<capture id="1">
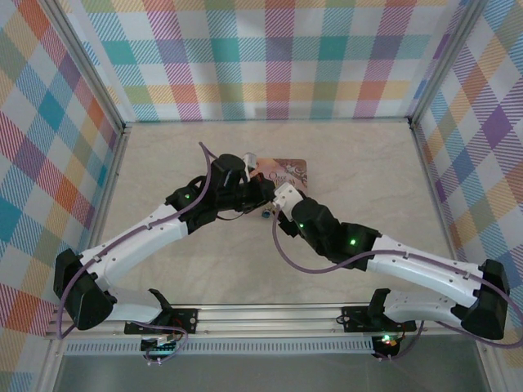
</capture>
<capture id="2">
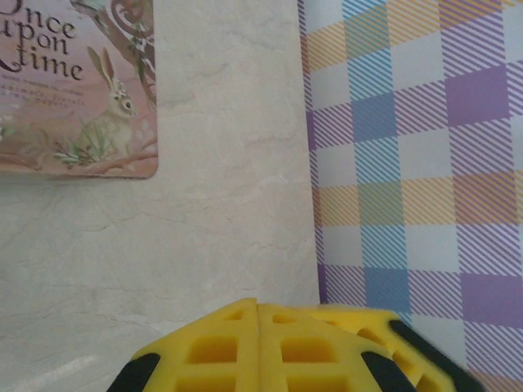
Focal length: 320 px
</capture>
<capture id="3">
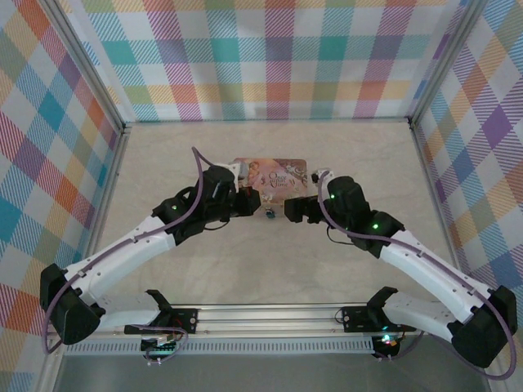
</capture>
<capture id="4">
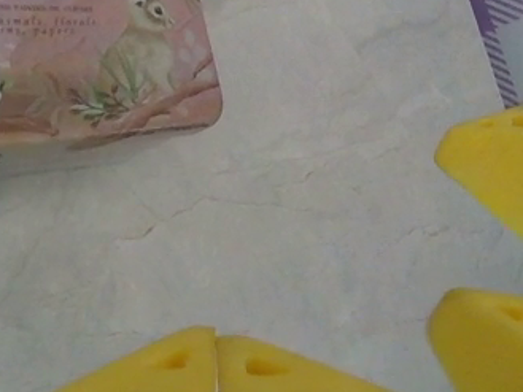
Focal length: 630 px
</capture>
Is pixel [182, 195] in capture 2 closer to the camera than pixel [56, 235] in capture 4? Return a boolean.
false
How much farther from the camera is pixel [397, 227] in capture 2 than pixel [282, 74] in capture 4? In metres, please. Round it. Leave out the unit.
0.18
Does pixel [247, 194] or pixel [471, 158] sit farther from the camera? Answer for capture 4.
pixel [247, 194]
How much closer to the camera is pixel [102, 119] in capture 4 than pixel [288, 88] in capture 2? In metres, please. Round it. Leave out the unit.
0.36
